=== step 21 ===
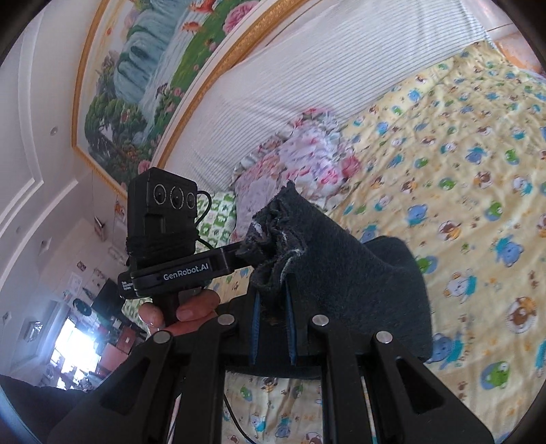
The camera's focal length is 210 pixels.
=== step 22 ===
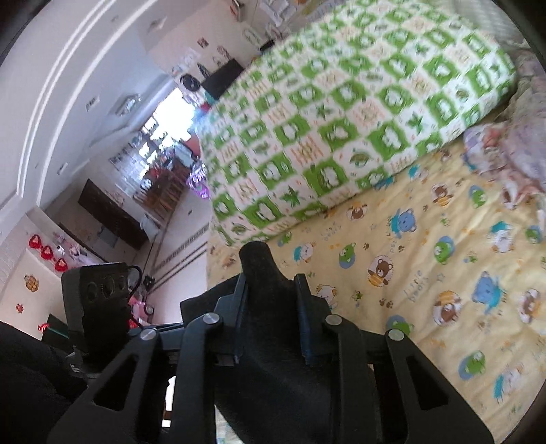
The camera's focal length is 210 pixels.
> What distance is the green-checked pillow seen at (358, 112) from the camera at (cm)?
approximately 21.3cm
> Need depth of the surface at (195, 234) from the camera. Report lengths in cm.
approximately 252.0cm
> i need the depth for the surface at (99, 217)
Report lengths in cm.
approximately 350.8cm
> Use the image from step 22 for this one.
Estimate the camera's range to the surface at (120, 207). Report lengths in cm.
approximately 356.6cm
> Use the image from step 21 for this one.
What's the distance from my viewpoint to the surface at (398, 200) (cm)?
approximately 26.1cm
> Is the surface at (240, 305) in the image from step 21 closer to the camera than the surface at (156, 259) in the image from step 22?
yes
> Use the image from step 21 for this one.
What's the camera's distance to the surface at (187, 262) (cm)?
approximately 12.0cm
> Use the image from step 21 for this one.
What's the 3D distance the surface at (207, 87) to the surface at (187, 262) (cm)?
approximately 87.4cm
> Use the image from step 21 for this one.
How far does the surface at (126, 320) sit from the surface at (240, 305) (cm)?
approximately 291.1cm
